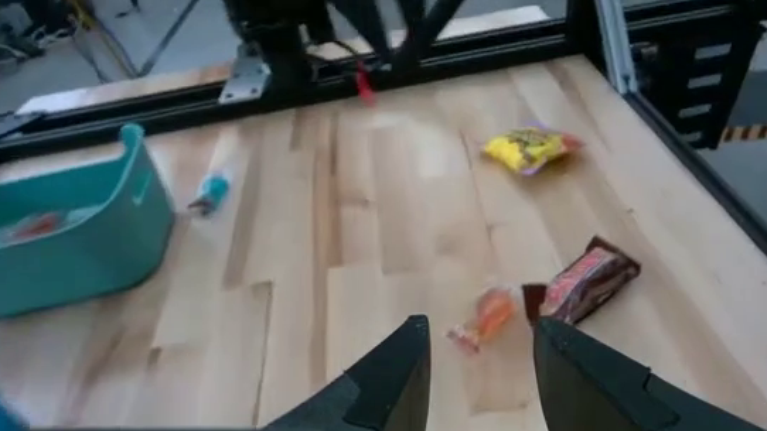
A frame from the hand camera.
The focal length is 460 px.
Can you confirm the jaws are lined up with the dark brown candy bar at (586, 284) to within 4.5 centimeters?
No.
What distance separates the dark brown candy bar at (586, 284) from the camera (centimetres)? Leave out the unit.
29.6
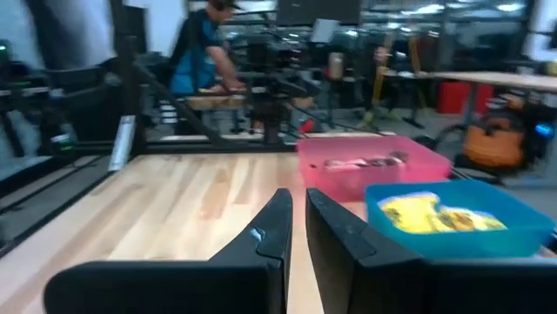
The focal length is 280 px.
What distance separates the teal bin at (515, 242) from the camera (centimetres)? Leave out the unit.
31.2
